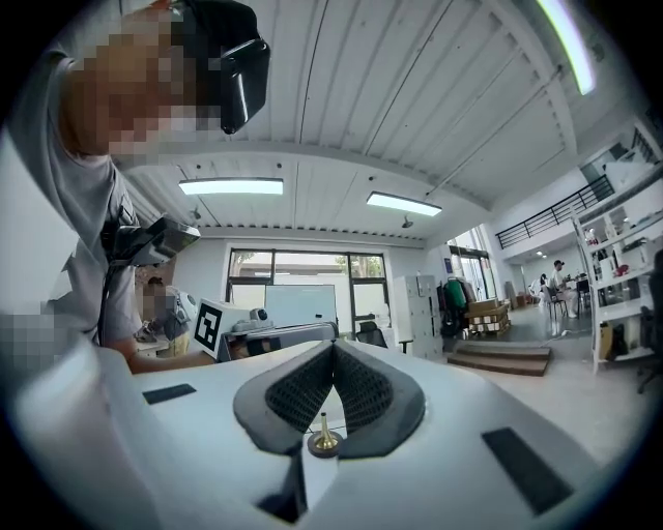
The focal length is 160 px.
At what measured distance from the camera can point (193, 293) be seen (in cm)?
251.2

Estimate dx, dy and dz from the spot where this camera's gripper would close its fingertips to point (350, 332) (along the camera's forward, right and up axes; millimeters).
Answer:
(3131, 414, -1423)

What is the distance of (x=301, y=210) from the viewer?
101.26 inches

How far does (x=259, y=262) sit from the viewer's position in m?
3.20

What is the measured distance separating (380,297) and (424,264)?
5.043 feet

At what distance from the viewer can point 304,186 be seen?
2.03 m

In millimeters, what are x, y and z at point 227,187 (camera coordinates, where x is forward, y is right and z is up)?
(1414, -1130, 836)

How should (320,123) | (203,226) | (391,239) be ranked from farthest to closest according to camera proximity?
(391,239), (203,226), (320,123)

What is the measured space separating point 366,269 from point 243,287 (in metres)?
2.79

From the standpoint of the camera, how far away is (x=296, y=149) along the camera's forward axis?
1.35m

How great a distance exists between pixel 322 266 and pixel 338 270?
0.37m

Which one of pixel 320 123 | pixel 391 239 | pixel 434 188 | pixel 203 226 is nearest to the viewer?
pixel 320 123

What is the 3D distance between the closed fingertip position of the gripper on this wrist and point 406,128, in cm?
195.6

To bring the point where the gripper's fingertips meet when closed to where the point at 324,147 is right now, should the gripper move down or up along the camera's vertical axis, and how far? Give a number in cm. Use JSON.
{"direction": "up", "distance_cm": 129.8}

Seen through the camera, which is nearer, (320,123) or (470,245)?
(320,123)

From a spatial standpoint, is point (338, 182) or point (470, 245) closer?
point (338, 182)

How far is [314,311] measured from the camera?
257.0 centimetres

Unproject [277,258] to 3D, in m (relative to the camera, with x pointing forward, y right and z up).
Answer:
(3.299, -1.190, 0.146)

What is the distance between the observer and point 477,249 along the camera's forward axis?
174.58 inches

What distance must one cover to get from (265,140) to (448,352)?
4872 millimetres

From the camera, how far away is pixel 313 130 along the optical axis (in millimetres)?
1261

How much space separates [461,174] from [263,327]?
2.81 m

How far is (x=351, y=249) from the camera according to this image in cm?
366.7

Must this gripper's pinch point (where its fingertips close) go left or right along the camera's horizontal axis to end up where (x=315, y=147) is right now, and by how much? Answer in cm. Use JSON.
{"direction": "left", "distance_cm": 16.4}

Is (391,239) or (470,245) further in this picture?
(470,245)

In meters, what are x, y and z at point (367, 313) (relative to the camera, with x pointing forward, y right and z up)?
(3.465, 0.810, -1.107)

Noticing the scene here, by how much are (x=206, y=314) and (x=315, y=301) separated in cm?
251.1
